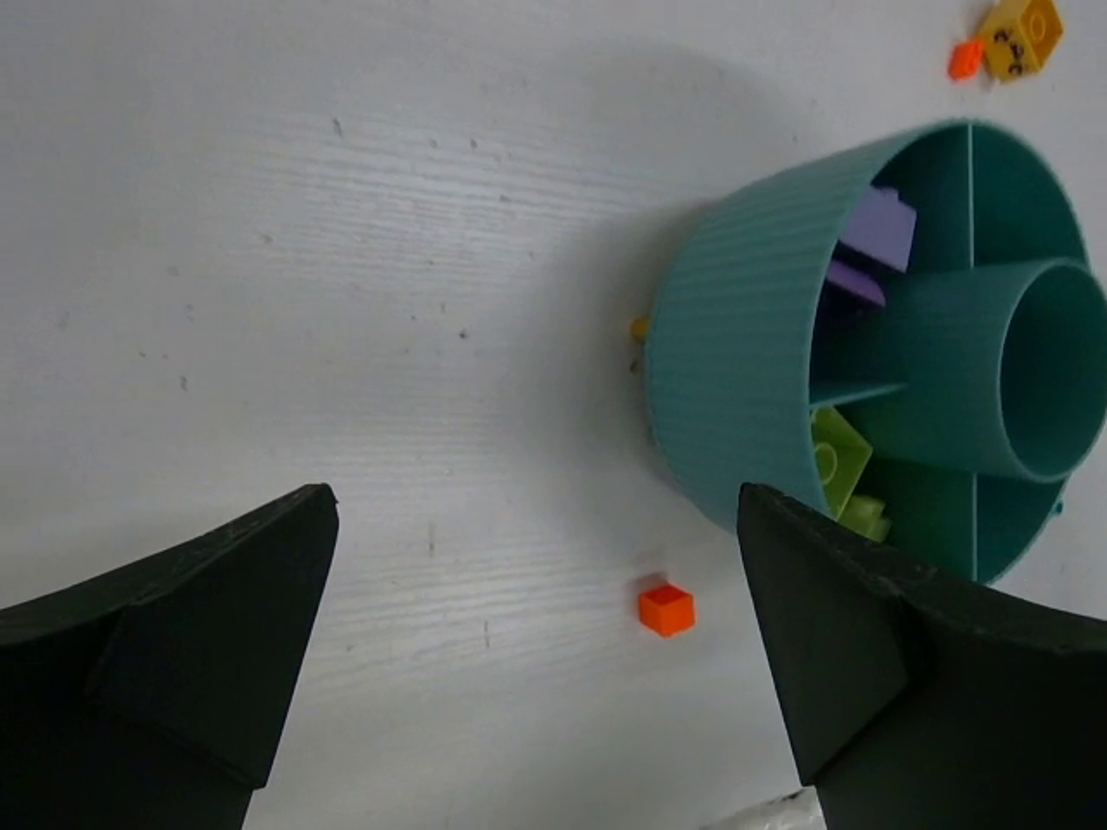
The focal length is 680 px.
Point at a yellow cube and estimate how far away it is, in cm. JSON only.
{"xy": [1021, 33], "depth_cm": 32.4}
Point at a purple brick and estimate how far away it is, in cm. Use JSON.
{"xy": [883, 223], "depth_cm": 19.7}
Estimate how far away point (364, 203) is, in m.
0.208
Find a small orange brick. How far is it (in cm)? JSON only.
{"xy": [666, 609], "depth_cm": 26.2}
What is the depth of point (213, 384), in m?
0.192
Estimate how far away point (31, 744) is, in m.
0.066
